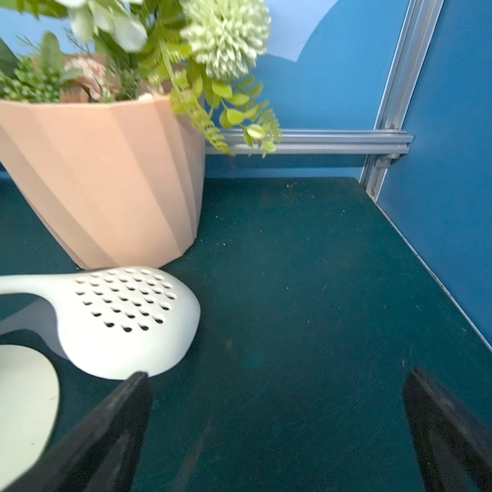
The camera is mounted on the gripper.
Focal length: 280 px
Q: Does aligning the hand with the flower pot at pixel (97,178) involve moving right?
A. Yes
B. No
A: B. No
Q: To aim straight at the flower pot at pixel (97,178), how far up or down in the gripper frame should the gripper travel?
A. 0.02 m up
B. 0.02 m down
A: A. 0.02 m up
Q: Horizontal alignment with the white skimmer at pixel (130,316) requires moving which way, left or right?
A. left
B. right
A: A. left
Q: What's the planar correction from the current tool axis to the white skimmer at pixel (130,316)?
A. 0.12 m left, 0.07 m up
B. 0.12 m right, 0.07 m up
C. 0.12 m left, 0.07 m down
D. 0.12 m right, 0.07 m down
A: C. 0.12 m left, 0.07 m down
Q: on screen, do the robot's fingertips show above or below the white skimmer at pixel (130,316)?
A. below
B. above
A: A. below
